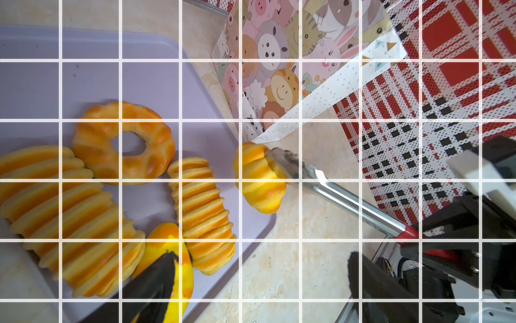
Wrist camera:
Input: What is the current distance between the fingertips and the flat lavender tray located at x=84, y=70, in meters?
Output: 0.321
